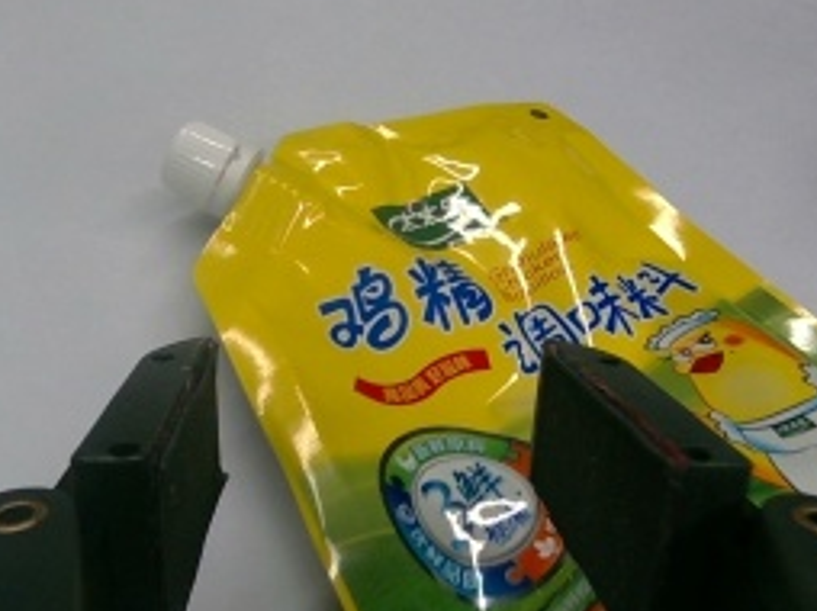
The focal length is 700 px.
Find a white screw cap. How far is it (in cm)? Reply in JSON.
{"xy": [210, 162], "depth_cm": 17.8}
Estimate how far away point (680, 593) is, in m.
0.07
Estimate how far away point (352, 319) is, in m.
0.17
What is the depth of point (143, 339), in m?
0.17
